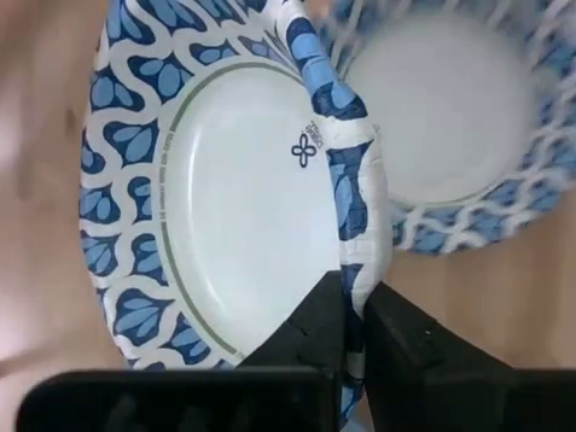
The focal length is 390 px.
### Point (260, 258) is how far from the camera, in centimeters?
16.9

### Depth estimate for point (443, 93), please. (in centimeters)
27.7

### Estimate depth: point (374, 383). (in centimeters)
8.0

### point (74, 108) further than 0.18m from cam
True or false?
True

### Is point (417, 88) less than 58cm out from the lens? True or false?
True

